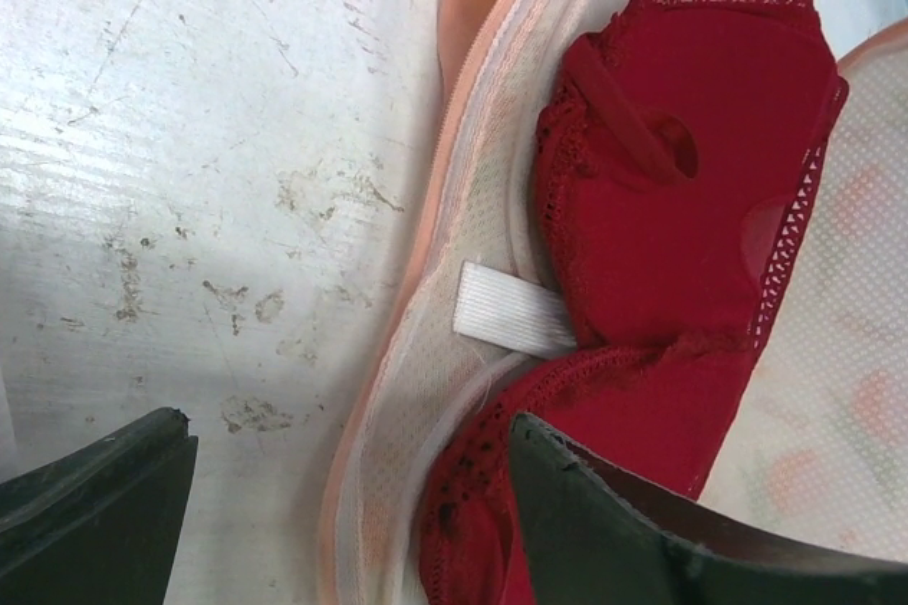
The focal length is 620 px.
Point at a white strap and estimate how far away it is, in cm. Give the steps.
Pixel: (507, 312)
Endpoints: (506, 347), (526, 282)
Size in the image = √((526 − 506)² + (347 − 282)²) = 68 px
Actual size ≈ 2.2 cm
Depth = focal length × actual size / size in the image = 620 × 2.2 / 68 = 20.1 cm
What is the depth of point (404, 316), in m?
0.19
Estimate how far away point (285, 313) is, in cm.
18.1
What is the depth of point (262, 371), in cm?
18.1
